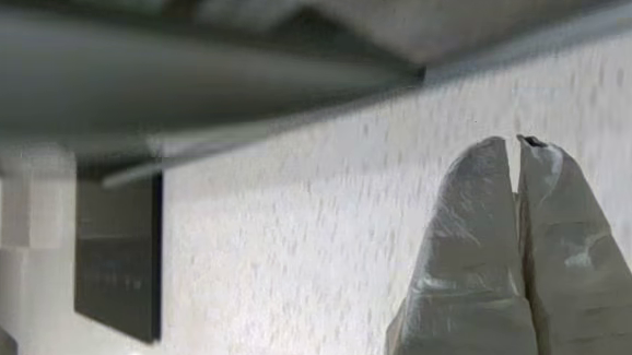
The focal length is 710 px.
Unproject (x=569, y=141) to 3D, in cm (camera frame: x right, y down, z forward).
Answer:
(6.4, -0.9, 17.1)

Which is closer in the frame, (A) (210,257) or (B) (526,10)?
(B) (526,10)

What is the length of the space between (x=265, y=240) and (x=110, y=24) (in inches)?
8.41

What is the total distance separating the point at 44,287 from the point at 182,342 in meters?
0.554

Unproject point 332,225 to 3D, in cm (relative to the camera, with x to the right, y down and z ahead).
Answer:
(0.8, 1.9, 28.3)

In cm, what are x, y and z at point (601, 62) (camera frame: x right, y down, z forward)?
(6.9, -2.8, 16.1)

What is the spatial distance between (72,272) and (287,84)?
68.6cm

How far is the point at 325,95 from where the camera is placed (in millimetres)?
165

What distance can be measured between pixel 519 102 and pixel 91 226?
57.1 centimetres

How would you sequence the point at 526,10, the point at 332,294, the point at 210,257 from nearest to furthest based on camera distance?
the point at 526,10 < the point at 332,294 < the point at 210,257

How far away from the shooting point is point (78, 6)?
13.1 cm

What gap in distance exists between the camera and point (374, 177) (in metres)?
0.254

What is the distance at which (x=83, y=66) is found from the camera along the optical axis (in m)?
0.141

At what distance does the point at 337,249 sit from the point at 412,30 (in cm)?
14.9

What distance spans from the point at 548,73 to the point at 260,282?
20.5 centimetres

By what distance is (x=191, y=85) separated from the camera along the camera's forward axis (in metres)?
0.149

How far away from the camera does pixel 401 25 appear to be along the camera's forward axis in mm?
140

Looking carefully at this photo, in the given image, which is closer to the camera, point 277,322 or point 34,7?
point 34,7

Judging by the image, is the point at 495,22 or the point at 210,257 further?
the point at 210,257

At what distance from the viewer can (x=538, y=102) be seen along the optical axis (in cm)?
18.0

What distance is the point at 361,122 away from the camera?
264mm

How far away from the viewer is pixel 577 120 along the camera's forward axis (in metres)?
0.167

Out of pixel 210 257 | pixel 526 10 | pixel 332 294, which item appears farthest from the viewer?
pixel 210 257
